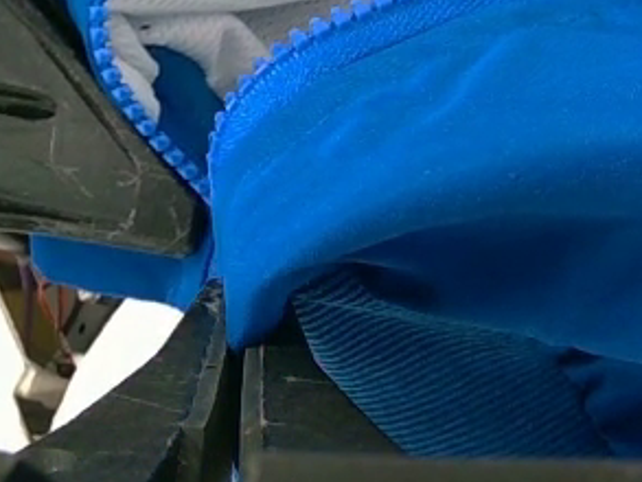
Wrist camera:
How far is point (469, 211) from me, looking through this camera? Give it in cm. Close to 10.8 cm.
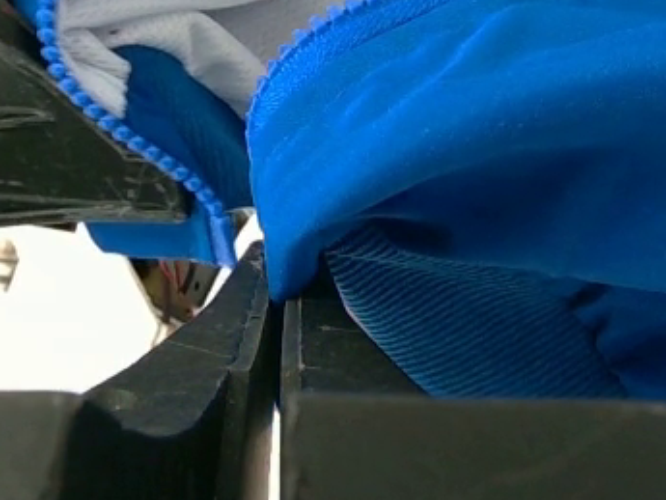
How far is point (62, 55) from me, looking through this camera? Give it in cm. Close to 14.3 cm.
